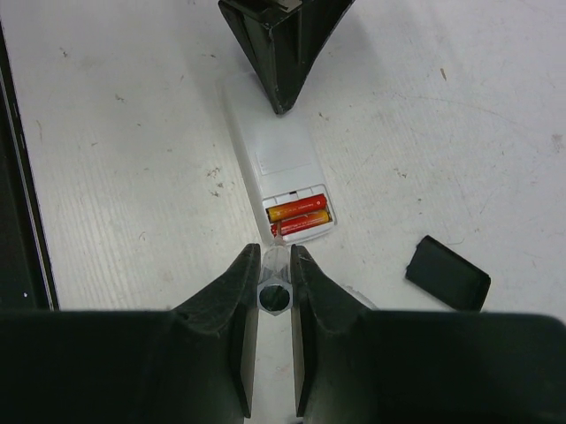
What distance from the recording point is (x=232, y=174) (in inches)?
10.17

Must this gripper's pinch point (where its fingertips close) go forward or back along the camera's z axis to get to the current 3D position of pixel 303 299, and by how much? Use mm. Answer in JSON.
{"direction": "back", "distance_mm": 61}

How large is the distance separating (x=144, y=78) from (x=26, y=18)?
3.71 inches

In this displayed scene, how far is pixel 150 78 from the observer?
10.33 inches

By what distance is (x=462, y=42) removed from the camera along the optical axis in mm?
331

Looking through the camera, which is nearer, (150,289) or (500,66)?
(150,289)

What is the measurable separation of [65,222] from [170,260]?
7.3cm

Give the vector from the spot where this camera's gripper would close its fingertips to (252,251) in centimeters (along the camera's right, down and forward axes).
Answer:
(-0.8, -0.3, -1.5)

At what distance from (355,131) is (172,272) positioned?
7.09 inches

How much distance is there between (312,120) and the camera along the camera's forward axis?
0.924 ft

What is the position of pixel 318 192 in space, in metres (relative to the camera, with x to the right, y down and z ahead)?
(0.027, -0.013, 0.252)

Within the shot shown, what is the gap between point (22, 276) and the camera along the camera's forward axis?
0.22 meters

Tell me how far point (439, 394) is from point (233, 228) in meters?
0.23

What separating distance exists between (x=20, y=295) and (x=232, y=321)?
8.32 inches

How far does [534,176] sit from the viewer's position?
31.4 centimetres

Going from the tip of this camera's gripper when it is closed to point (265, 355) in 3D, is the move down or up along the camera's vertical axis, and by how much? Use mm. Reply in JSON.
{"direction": "down", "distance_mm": 80}

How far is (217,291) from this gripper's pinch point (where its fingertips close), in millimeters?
58

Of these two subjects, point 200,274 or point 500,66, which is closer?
point 200,274

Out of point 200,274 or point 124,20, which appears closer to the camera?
point 200,274

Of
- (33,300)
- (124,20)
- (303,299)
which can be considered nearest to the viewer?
(303,299)

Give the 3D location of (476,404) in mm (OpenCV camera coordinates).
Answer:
(16, 16, 29)

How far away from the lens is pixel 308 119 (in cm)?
28.1

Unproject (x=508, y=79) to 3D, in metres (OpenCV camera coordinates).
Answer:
(0.220, -0.128, 0.333)

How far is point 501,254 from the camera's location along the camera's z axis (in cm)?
28.9

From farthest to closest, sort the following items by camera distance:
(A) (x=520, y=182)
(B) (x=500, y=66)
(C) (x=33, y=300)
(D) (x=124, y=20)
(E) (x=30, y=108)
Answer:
1. (B) (x=500, y=66)
2. (A) (x=520, y=182)
3. (D) (x=124, y=20)
4. (E) (x=30, y=108)
5. (C) (x=33, y=300)

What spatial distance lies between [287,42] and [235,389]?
0.621 feet

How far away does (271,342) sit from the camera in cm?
23.8
